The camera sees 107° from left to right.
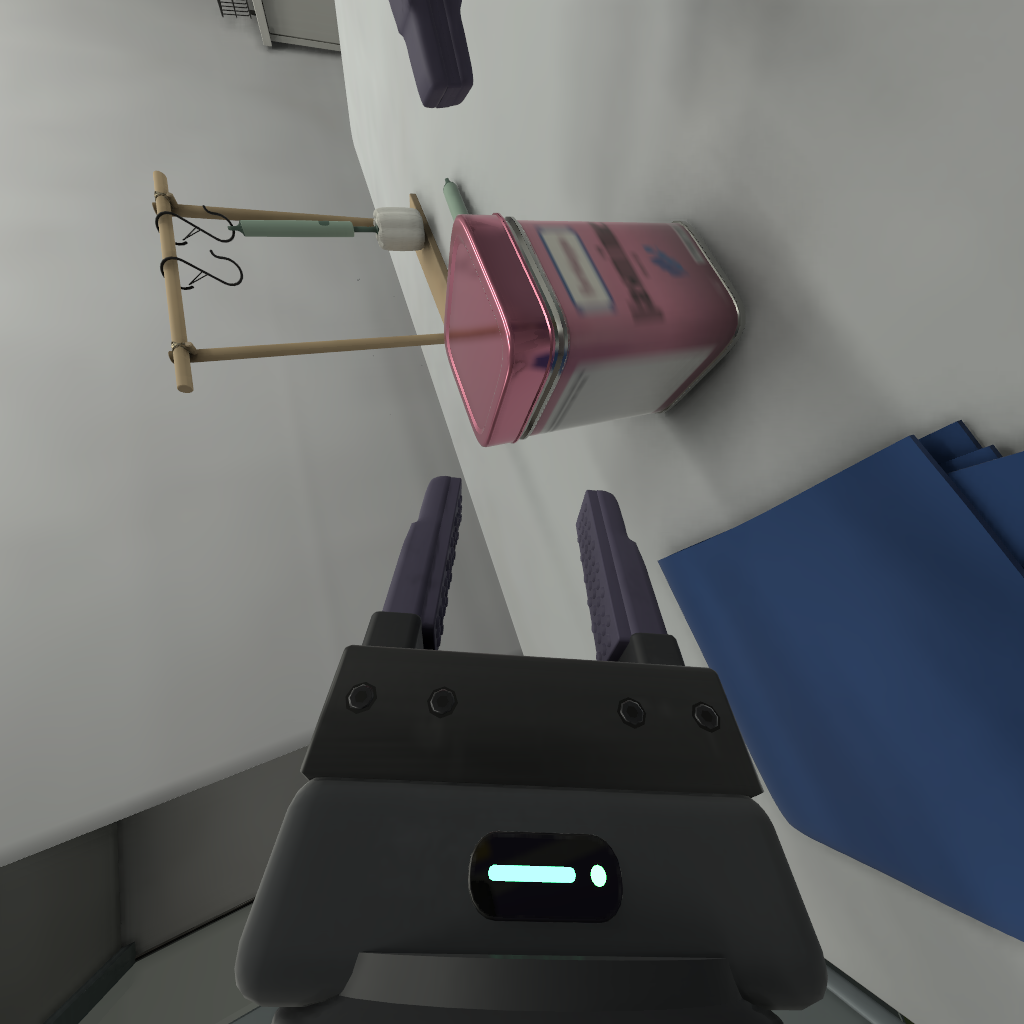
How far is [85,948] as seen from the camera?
5.920 ft

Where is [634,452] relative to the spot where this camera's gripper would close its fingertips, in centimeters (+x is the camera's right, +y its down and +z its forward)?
(8.1, -3.8, 13.1)

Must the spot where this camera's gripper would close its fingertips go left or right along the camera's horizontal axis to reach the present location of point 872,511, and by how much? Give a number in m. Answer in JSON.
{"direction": "right", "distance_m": 0.124}

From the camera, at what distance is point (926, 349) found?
0.393 ft

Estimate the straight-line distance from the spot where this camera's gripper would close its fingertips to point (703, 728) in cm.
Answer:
8.3

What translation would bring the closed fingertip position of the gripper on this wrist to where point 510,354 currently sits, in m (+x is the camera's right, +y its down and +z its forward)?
(-0.004, -0.053, 0.004)

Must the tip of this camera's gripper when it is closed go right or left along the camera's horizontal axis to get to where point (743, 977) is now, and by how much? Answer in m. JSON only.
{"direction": "right", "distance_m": 0.023}

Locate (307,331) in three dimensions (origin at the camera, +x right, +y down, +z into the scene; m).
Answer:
(-0.592, -0.522, 1.091)

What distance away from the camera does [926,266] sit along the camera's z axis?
11.6 cm

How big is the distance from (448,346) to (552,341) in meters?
0.090

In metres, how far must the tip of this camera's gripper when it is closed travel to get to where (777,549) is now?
0.123

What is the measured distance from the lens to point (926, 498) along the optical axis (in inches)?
4.67

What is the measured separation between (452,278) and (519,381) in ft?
0.233

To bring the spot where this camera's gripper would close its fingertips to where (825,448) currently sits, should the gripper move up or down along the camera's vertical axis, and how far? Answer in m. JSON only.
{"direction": "up", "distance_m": 0.022}

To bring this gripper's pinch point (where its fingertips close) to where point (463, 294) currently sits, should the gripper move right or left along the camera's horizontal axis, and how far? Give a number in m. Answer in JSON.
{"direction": "left", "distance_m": 0.025}

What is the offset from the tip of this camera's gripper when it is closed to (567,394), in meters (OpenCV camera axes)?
(0.021, -0.049, 0.038)

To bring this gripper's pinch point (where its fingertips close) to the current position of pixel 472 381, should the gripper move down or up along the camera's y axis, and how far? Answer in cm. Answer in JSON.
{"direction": "up", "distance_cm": 6.0}

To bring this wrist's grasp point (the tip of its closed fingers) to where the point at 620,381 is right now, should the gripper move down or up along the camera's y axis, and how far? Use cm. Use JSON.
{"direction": "up", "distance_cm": 5.6}

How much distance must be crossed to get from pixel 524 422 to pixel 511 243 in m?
0.069

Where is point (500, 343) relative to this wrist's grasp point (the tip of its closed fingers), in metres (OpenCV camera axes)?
(-0.008, -0.060, 0.011)
